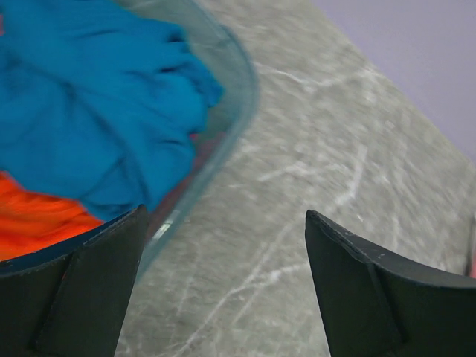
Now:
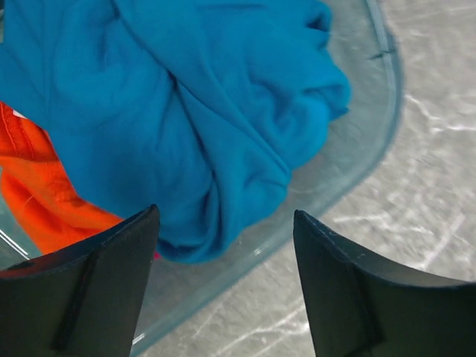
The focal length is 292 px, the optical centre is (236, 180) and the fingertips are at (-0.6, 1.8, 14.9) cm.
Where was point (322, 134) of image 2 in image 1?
[197, 101]
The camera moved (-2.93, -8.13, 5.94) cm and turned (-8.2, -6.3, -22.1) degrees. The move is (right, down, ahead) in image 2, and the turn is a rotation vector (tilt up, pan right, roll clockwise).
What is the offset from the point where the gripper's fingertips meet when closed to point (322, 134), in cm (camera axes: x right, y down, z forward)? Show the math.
Same point in image 1: (197, 101)
Lens distortion: small
Corrected for the turn = (197, 101) rotated by (8.2, 6.3, 22.1) degrees = (270, 52)
Shift in y = 52 - 134 = -82 px
Pixels from centre = 52 - 180 = -128 px
Depth = (focal length · move down - pixels from centre · move ahead) / shift = (292 · (-8.13) - (-128) · 5.94) / (-82) = (-2373.96 - (-760.32)) / (-82) = -1613.64 / (-82) = 19.7 cm
Right of the camera = (x - centre x) · depth / focal length = (322 - 236) · 19.7 / 292 = 5.8 cm
Down from the camera = (y - centre y) · depth / focal length = (134 - 180) · 19.7 / 292 = -3.1 cm
From the fingertips = (right, down, depth) - fingertips = (5.8, -3.1, 19.7) - (-0.6, 1.8, 14.9) = (6.4, -4.9, 4.8) cm
Between the fingers? no
